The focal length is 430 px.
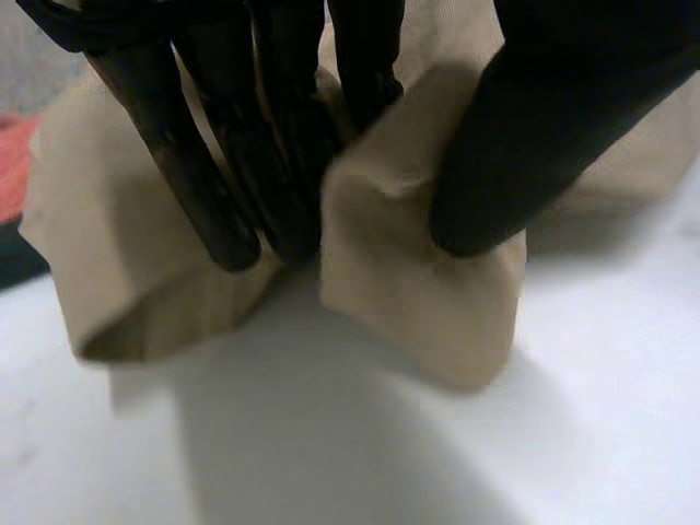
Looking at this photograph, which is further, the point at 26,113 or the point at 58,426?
the point at 26,113

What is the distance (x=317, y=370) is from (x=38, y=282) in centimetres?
14.0

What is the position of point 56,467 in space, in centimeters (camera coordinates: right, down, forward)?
(-8.6, 5.9, 12.4)

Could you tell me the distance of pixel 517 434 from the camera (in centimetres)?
11.3

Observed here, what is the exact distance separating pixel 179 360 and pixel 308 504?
6.7 cm

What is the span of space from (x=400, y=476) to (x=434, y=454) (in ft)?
0.04

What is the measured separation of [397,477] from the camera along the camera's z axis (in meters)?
0.11

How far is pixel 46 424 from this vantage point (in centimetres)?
13.5

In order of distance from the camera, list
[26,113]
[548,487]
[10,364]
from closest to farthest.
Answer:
[548,487]
[10,364]
[26,113]

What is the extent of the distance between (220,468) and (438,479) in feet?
0.19

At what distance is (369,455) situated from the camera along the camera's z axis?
0.12 m

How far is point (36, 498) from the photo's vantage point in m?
0.12

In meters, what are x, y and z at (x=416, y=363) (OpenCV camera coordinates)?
(0.020, 0.030, 0.132)

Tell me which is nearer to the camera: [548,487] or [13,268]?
[548,487]

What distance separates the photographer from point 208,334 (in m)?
0.15

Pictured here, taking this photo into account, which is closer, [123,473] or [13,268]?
[123,473]

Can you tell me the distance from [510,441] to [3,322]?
0.19 metres

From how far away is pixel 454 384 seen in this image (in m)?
0.12

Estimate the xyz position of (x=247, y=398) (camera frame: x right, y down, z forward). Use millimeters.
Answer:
(-32, 41, 131)

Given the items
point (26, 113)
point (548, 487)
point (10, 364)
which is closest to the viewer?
point (548, 487)

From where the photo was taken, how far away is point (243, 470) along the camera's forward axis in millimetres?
116

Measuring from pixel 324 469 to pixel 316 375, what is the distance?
0.095ft

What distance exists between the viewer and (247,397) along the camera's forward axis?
0.13 meters
